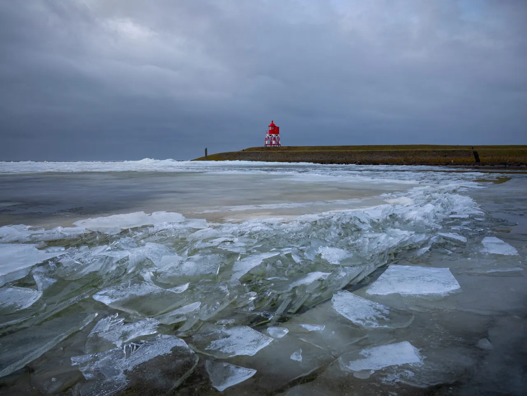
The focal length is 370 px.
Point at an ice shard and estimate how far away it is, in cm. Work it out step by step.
Pixel: (414, 282)
Opposite edges: (368, 288), (456, 281)
Size in the image = √((456 - 368)² + (288 - 281)²) = 88 px
Real size ≈ 74.9 cm
Depth = focal length · real size / size in the image = 370 · 74.9 / 88 = 314.9 cm
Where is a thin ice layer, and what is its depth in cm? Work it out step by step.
Pixel: (132, 358)
Opposite edges: (72, 365), (191, 350)
Size in the image = √((191 - 72)² + (365 - 350)²) = 120 px
Real size ≈ 71.6 cm
Depth = focal length · real size / size in the image = 370 · 71.6 / 120 = 220.8 cm
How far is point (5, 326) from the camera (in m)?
2.60
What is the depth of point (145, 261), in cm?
364.7
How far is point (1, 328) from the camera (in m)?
2.58
